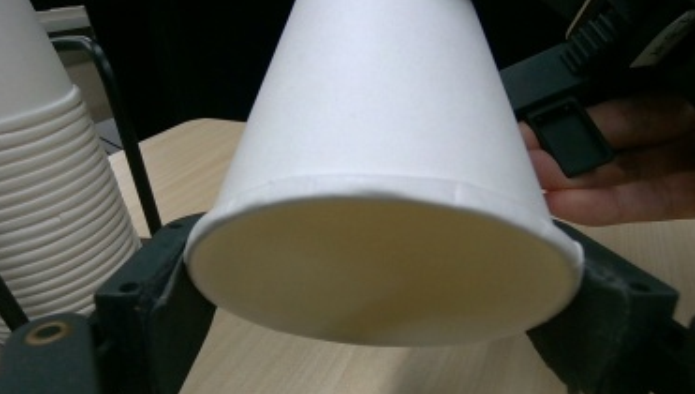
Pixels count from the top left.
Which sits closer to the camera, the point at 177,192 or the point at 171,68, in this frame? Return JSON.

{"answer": "point at 177,192"}

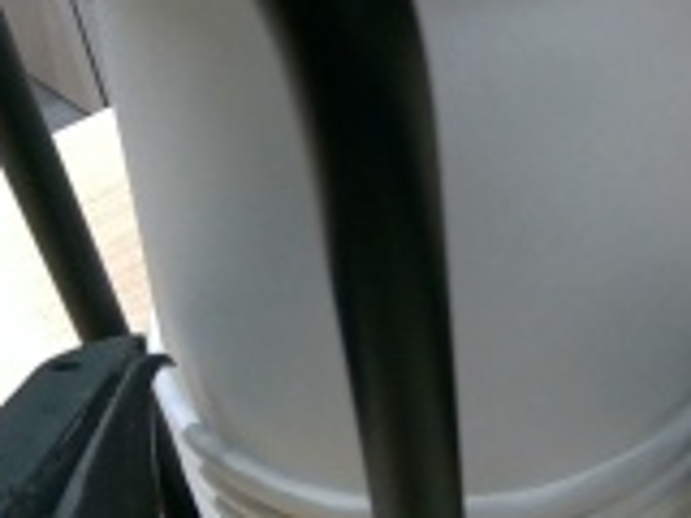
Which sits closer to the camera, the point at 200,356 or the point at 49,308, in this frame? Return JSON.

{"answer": "point at 200,356"}

